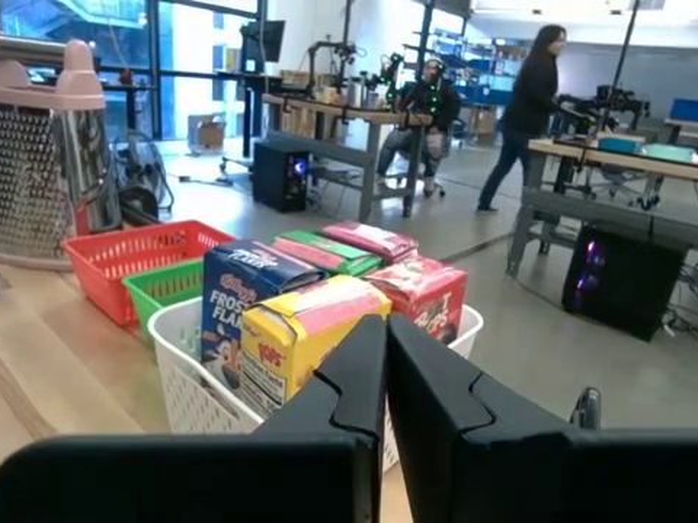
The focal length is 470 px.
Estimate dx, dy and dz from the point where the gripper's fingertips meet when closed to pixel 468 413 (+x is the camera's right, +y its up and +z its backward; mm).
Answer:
(5, -2, 46)

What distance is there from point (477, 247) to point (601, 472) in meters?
2.782

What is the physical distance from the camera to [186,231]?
0.563m

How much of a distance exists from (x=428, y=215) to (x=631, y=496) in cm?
325.0

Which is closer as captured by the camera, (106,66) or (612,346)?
(612,346)

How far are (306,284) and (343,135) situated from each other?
117.04 inches

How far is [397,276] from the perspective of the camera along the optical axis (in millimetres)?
289

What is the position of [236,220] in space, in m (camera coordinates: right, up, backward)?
(-0.653, 0.240, -2.739)

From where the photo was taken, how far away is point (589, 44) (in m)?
3.634

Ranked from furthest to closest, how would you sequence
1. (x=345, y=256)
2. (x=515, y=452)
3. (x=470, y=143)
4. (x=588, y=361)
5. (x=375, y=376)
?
1. (x=470, y=143)
2. (x=588, y=361)
3. (x=345, y=256)
4. (x=375, y=376)
5. (x=515, y=452)

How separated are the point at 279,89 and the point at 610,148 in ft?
8.011

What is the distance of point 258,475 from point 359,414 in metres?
0.030

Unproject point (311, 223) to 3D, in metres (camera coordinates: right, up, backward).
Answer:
(-0.222, 0.231, -2.836)

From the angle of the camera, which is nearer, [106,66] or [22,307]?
[22,307]

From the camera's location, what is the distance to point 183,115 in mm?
3840

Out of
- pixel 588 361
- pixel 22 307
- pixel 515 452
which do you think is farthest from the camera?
pixel 588 361

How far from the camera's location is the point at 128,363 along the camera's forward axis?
1.262ft

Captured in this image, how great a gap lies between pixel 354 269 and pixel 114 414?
200 millimetres

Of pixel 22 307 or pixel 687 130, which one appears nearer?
pixel 22 307

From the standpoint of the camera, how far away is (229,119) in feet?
13.138

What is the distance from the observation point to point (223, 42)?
12.350 ft

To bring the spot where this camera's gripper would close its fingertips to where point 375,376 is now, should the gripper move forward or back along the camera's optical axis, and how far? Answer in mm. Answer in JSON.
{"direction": "back", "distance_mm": 35}

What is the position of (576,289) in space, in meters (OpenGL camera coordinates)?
(1.008, -0.125, -2.078)

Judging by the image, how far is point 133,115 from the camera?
3.572m

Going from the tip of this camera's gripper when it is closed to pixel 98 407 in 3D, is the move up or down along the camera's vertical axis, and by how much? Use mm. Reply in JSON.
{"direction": "down", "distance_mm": 86}

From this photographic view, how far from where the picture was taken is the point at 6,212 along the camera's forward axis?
0.527 meters

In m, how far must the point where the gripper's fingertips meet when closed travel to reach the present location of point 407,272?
0.189
